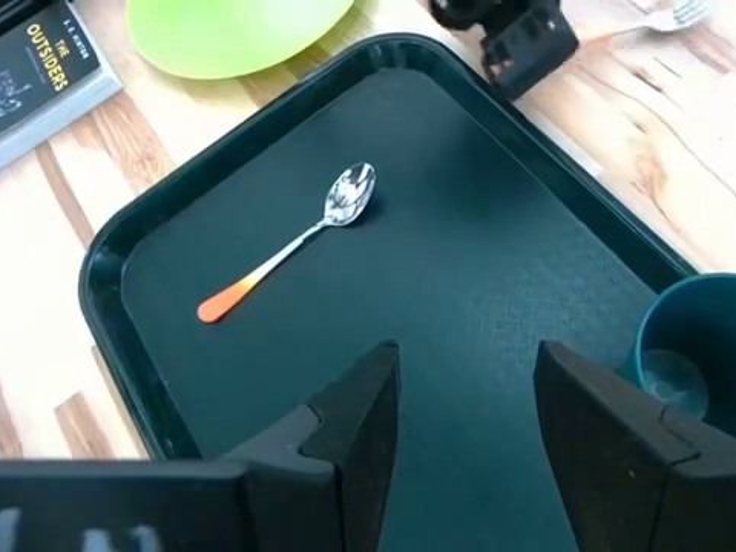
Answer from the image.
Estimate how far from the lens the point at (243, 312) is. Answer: 39.3 cm
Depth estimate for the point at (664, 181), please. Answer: 34.6 cm
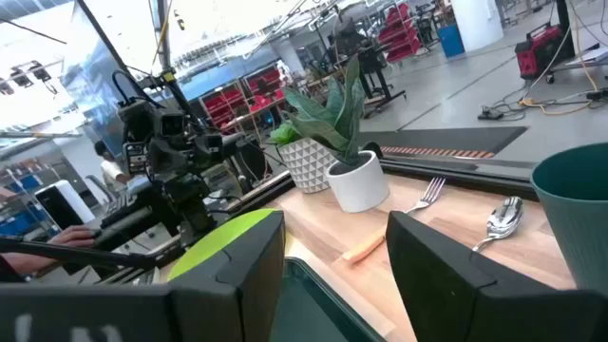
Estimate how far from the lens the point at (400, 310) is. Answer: 30.9 cm
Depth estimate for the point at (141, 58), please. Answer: 404.0 cm
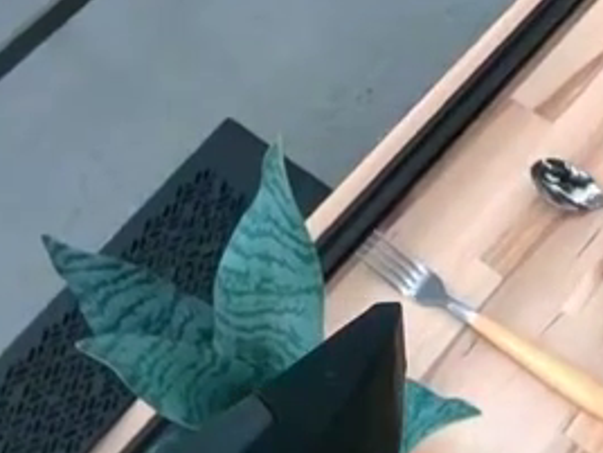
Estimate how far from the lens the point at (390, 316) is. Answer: 9.9 cm
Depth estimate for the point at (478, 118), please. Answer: 54.5 cm
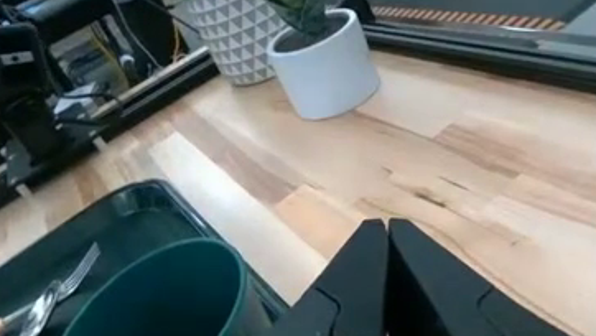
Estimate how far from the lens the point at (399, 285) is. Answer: 8.7 cm
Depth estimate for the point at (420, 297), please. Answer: 7.5 cm
